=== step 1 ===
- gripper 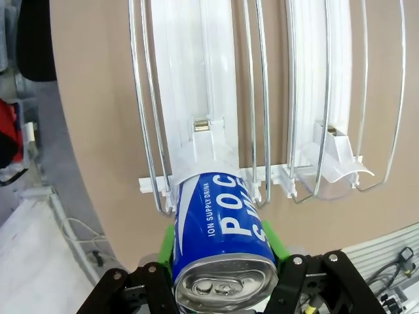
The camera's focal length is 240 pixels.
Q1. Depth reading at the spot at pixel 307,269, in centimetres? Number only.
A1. 9.4

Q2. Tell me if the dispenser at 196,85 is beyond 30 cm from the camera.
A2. No.

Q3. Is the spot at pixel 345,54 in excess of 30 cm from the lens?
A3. No.

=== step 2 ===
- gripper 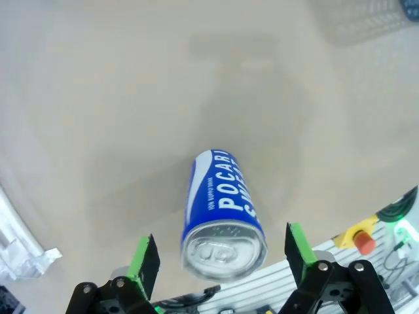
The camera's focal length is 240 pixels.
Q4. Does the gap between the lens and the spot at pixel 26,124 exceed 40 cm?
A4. No.

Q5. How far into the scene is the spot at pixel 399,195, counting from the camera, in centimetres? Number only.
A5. 27.6

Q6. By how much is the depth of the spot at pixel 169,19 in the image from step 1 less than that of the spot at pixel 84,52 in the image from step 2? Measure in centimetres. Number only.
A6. 3.4

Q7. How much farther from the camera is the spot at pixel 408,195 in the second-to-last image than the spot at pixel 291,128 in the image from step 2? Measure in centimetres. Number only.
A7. 4.2

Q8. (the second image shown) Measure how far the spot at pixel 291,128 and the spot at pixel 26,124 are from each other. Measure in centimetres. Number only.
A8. 30.9

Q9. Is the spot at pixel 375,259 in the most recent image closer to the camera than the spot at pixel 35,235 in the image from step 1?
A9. Yes.

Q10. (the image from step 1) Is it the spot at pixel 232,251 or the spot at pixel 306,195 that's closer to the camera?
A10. spot at pixel 232,251

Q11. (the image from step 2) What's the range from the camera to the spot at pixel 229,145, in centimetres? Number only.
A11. 24.0

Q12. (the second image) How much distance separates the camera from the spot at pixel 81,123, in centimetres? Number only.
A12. 22.5

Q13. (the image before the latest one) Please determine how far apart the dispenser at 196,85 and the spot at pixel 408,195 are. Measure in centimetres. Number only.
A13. 34.7

